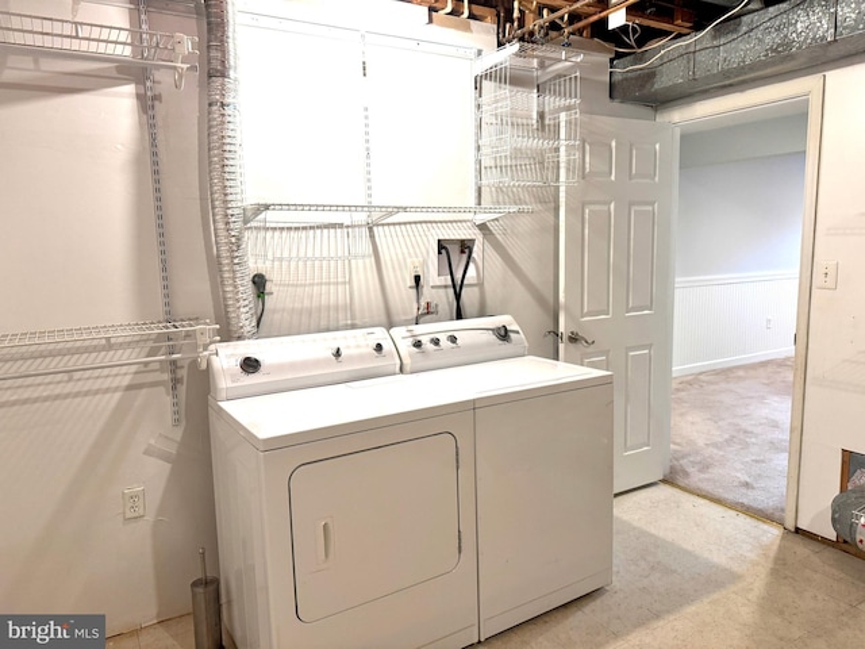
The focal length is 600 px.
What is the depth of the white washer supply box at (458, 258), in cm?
271.3
